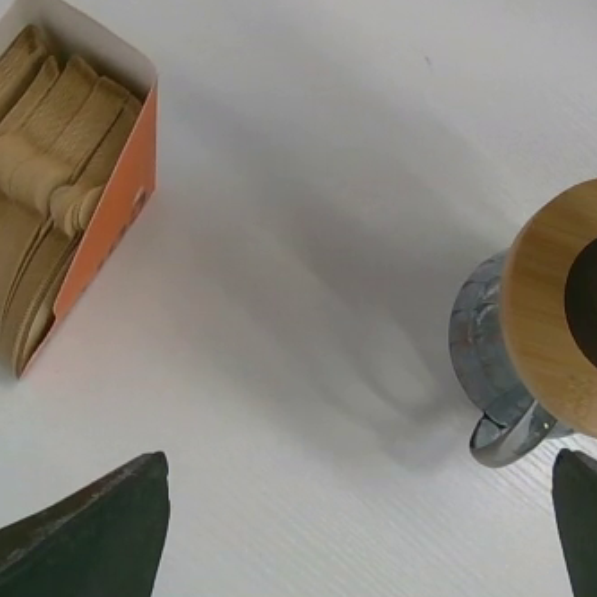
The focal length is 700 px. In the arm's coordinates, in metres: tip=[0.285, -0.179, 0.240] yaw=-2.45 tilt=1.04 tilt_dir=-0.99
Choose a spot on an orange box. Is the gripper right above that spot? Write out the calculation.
Orange box: at (36, 6)
Going straight down, the gripper lands at: (284, 482)
Offset right in the image ≈ -0.101 m
Offset up in the image ≈ 0.169 m
Image right, in the arm's axes = (cos(yaw), sin(yaw)) = (cos(-2.45), sin(-2.45)) = (-0.770, -0.638)
Image up, in the arm's axes = (-sin(yaw), cos(yaw)) = (0.638, -0.770)
Move = offset right × image right + offset up × image up = -0.101 × (-0.770, -0.638) + 0.169 × (0.638, -0.770) = (0.186, -0.066) m
Goal = tip + move = (0.285, -0.179) + (0.186, -0.066) = (0.471, -0.245) m
Length of the move = √(0.186² + (-0.066)²) = 0.197 m
Lined up (within 0.02 m)? 0.197 ≥ 0.02, so no
